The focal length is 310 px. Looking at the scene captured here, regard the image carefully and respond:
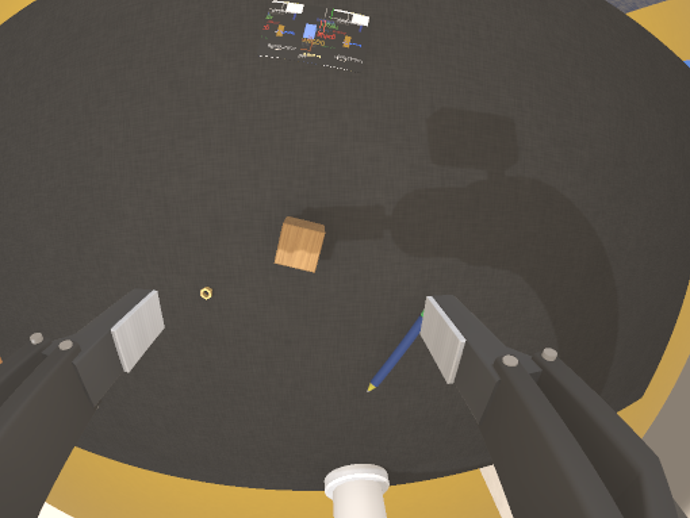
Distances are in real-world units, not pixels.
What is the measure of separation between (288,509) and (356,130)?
8.125 ft

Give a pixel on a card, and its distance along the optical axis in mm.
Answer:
[315,35], 197 mm

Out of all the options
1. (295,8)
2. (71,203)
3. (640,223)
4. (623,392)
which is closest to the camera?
(295,8)

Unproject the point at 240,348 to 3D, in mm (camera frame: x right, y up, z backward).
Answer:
(-100, -87, -276)

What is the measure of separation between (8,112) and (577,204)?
656 millimetres

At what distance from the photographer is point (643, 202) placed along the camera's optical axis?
27.3cm

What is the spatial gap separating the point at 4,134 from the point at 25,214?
10.8cm

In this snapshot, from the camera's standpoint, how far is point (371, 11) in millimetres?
194

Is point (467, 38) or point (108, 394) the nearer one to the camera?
point (467, 38)

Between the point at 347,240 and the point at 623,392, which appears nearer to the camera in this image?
the point at 347,240

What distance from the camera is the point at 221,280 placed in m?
0.253

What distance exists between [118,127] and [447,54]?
0.967 feet

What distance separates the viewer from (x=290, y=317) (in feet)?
0.884

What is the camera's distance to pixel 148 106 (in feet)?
0.656

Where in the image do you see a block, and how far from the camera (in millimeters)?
(299, 244), 218 millimeters

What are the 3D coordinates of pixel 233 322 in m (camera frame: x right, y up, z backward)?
(-0.102, -0.060, -0.267)

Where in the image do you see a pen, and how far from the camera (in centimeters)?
[397, 353], 28.2 centimeters

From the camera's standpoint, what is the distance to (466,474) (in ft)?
5.681

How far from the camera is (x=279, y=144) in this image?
223 millimetres

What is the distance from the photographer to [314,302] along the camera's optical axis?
10.50 inches
